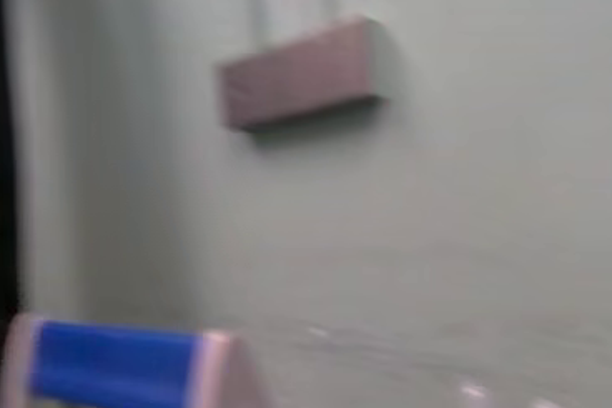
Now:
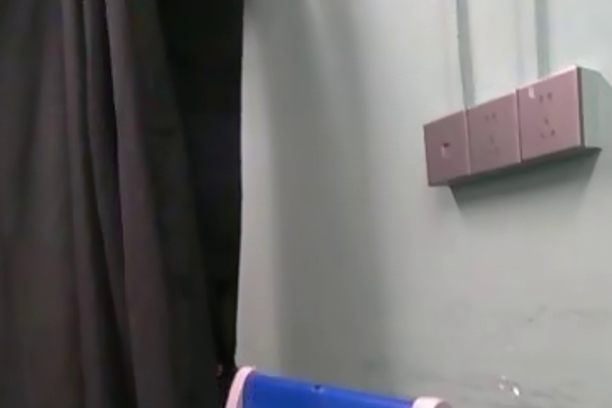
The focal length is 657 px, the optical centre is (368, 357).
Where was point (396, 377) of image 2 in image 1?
[198, 323]
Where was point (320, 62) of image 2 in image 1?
out of view
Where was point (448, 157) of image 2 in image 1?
[244, 100]
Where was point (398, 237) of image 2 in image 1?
[196, 181]
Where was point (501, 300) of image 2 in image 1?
[300, 243]
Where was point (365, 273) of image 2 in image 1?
[164, 219]
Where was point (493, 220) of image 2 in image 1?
[289, 165]
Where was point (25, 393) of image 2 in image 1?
out of view
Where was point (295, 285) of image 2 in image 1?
[89, 233]
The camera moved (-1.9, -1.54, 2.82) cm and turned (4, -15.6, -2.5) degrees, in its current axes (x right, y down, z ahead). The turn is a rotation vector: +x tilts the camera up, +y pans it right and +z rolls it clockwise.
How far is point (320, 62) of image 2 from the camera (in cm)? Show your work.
Match in image 1: out of view, so can't triangulate
Depth ≈ 117.5 cm
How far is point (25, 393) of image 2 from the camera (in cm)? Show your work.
Match in image 1: out of view, so can't triangulate
Depth ≈ 118.6 cm
